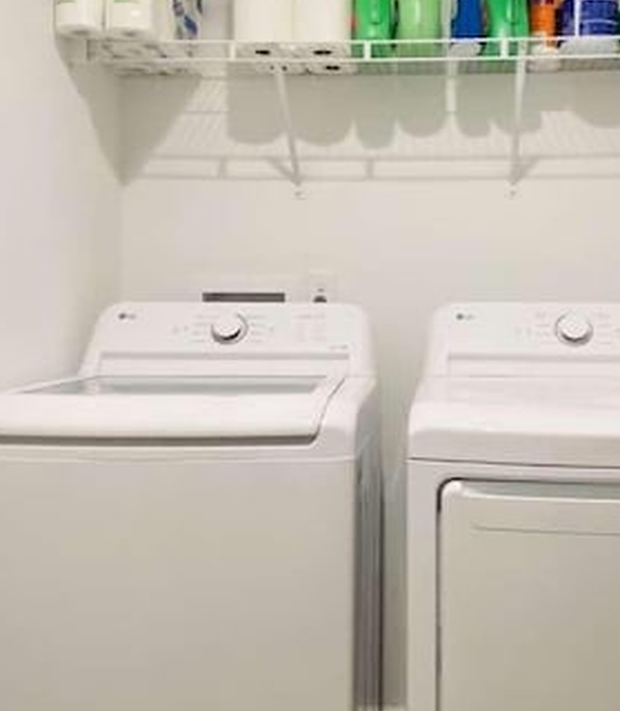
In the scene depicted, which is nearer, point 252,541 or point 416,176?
point 252,541

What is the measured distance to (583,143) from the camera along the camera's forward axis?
2286mm

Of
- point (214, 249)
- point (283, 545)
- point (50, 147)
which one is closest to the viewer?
point (283, 545)

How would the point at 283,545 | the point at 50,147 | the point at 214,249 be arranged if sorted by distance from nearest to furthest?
the point at 283,545, the point at 50,147, the point at 214,249

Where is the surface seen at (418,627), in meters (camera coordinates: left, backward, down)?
(-0.16, -1.37, 0.41)

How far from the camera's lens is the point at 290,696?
139 centimetres

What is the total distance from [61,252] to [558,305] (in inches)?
41.8

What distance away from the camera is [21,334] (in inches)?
74.8

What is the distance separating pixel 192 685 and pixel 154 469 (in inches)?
12.8

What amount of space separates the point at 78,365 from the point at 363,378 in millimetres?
673

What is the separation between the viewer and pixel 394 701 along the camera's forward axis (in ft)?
7.43

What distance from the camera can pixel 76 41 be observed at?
2149 millimetres

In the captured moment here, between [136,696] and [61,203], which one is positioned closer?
[136,696]

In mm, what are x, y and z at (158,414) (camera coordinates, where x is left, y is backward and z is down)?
(219, -1448, 92)

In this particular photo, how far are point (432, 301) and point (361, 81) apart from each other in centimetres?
55

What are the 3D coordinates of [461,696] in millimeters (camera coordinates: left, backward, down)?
(-223, -1341, 505)

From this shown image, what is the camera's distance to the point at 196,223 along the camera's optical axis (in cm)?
243

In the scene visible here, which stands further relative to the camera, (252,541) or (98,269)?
(98,269)

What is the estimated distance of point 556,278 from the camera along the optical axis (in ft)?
7.47

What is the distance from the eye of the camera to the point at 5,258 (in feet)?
6.06

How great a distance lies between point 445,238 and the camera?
7.63 ft

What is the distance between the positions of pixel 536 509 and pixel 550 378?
25.9 inches

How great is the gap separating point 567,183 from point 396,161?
417mm
